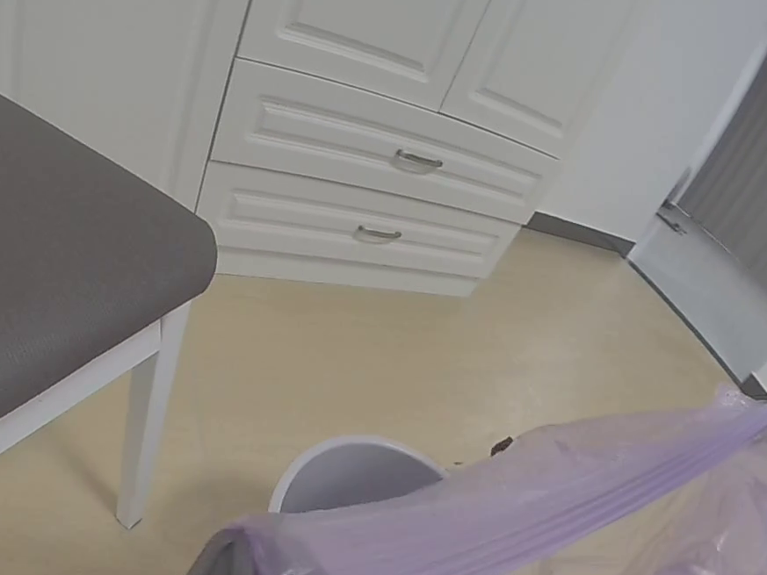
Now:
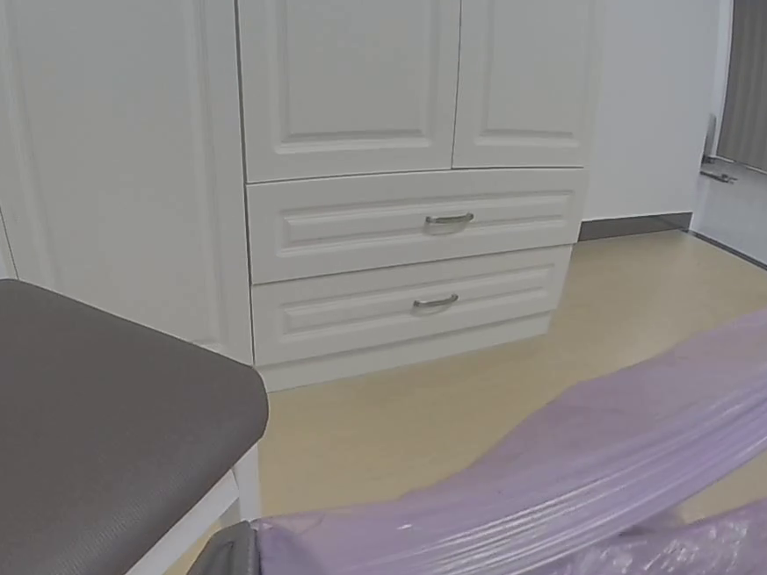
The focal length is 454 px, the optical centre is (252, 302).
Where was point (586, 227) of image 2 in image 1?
[538, 217]
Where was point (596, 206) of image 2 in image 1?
[555, 202]
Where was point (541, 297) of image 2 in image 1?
[476, 263]
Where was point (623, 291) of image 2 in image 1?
[549, 287]
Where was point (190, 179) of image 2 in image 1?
[181, 34]
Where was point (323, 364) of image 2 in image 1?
[255, 259]
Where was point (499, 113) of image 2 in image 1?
[502, 78]
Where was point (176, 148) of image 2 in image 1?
out of view
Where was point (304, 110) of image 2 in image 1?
[318, 3]
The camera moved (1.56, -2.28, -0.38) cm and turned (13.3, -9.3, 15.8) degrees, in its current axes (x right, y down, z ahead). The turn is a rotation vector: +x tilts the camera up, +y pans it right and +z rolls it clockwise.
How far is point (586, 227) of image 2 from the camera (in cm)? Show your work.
Match in image 1: (538, 217)
Lens distortion: too large to triangulate
Depth ~ 164.8 cm
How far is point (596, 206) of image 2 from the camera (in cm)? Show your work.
Match in image 1: (555, 202)
Lens distortion: too large to triangulate
Depth ~ 161.3 cm
